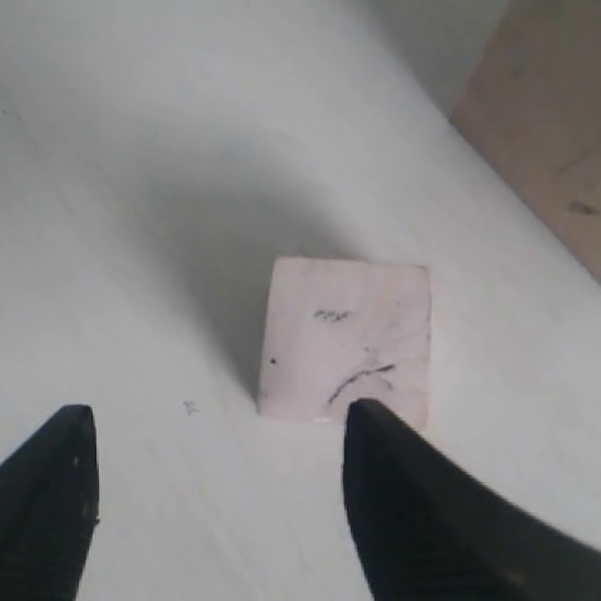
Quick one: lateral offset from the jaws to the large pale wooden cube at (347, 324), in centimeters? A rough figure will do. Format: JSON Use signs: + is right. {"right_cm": 3}
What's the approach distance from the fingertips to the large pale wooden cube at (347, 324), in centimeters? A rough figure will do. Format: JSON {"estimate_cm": 4}
